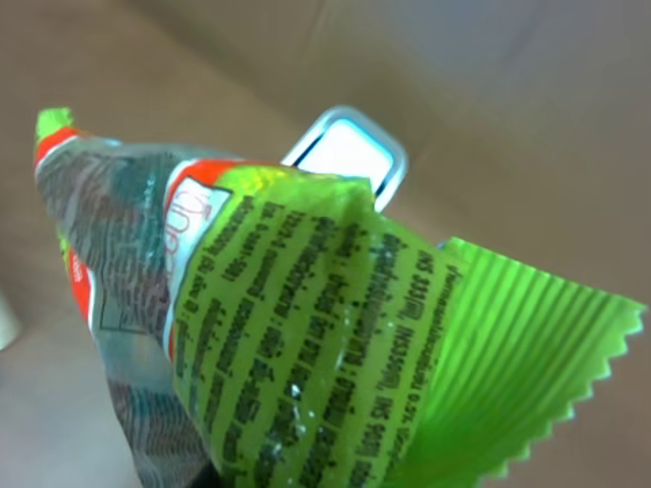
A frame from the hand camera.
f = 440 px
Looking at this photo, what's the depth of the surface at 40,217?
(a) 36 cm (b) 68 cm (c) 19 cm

a

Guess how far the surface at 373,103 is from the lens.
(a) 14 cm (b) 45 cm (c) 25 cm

b

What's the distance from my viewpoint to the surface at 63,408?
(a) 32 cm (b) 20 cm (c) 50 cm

a

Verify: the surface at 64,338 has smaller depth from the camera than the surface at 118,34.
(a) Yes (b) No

a

